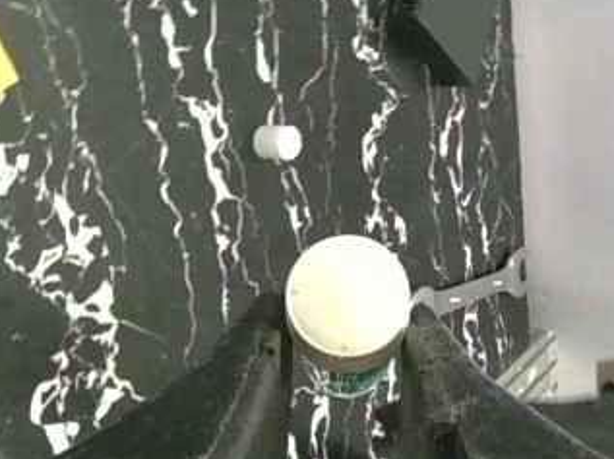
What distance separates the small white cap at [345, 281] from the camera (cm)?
11.9 cm
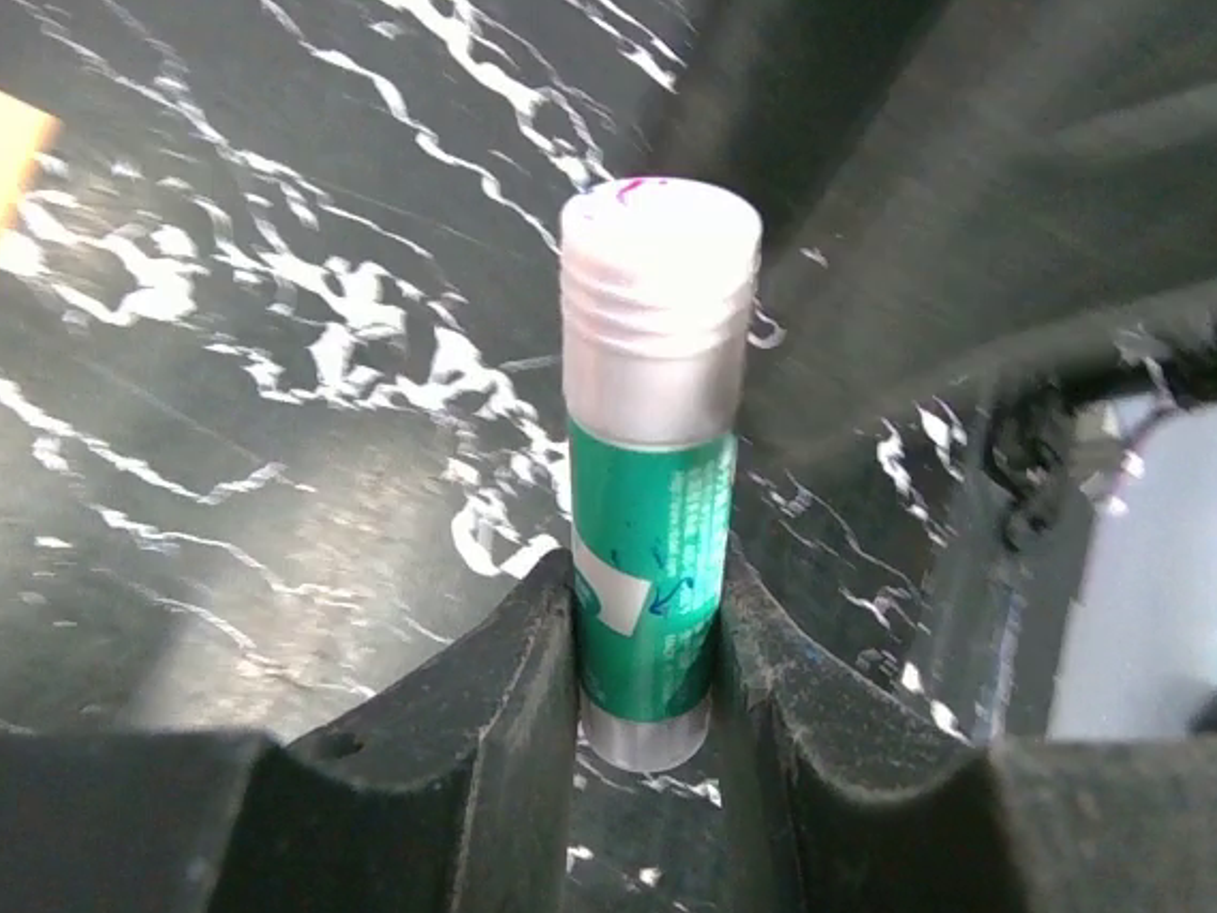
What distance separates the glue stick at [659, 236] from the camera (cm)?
8.5 cm
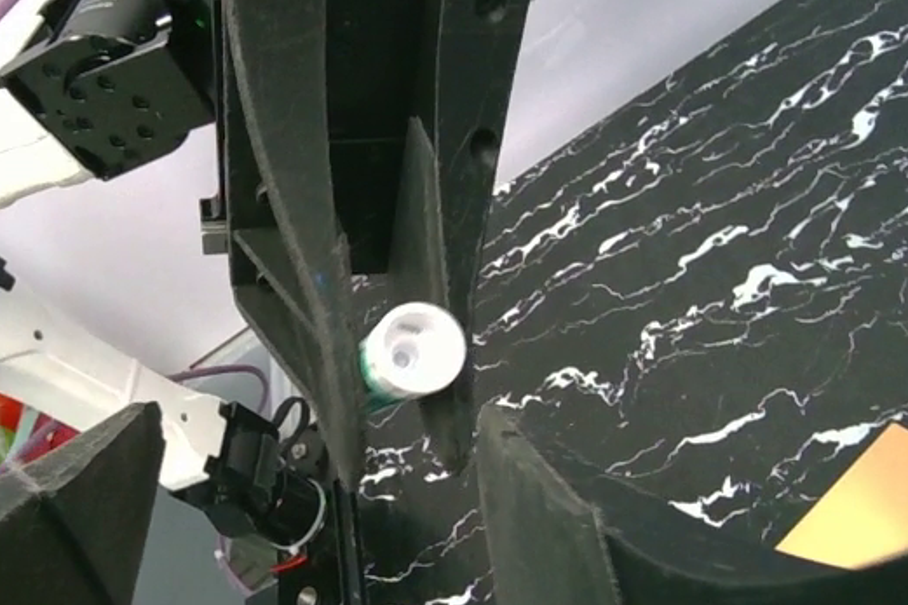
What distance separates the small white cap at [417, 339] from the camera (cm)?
16.4 cm
